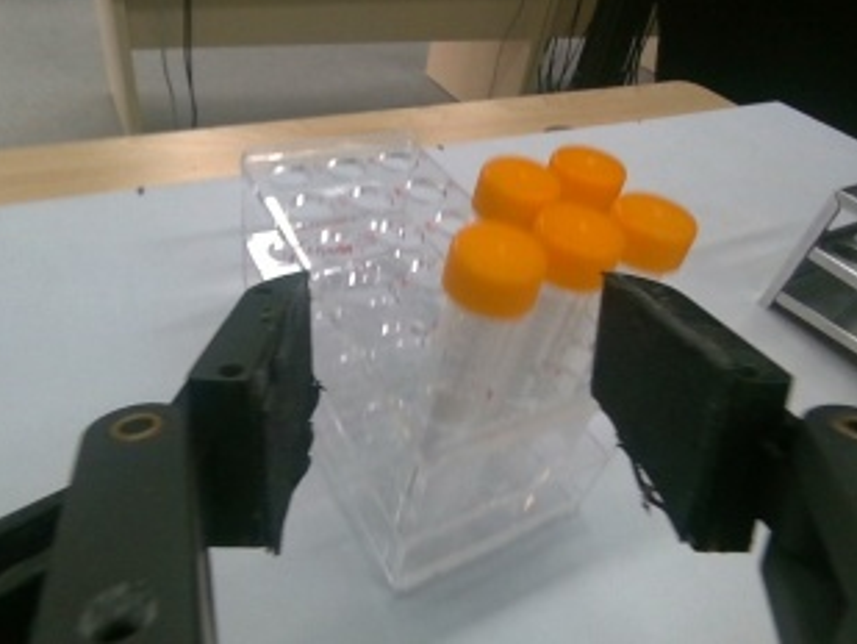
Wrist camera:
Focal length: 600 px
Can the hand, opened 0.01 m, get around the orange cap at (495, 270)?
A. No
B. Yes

A

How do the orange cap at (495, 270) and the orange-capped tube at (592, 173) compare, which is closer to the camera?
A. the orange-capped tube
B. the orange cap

B

